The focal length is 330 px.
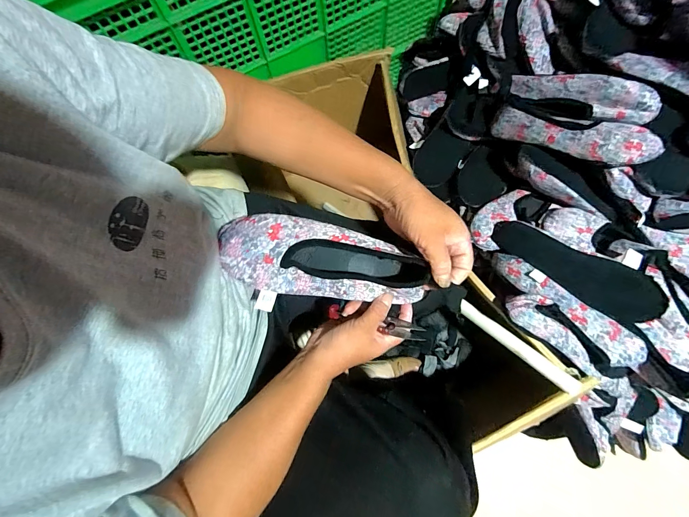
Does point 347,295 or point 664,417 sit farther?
point 664,417

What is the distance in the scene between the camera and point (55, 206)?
0.705ft

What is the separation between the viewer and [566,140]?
557mm

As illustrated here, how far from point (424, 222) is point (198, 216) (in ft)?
0.764

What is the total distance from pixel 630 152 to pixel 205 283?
62.9 centimetres

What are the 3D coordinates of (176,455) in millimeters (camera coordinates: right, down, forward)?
(-151, 177, 301)

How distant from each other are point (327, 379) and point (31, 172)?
12.34 inches

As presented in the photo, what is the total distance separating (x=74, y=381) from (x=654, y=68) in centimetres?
87.0

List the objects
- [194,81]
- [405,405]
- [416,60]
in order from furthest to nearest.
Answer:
[416,60] → [405,405] → [194,81]

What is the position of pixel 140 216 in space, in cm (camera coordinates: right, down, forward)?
(-16.8, -3.5, 27.5)

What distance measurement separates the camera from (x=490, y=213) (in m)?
0.633

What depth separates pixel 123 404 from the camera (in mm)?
257

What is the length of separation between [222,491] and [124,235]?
26.9cm

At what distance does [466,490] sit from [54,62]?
51.4 cm

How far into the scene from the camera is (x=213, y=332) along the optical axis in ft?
1.146

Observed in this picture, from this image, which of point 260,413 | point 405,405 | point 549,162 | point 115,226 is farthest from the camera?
point 549,162

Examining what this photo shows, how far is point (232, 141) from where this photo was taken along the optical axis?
37.9 cm

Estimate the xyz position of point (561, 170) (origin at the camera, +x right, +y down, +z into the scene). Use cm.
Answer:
(38.7, -15.7, 59.9)

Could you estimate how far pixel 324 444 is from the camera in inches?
15.42

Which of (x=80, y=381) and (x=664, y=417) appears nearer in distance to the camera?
(x=80, y=381)

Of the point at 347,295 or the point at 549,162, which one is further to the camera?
the point at 549,162

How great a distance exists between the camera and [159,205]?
0.971 ft

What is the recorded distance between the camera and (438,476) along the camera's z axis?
1.117ft
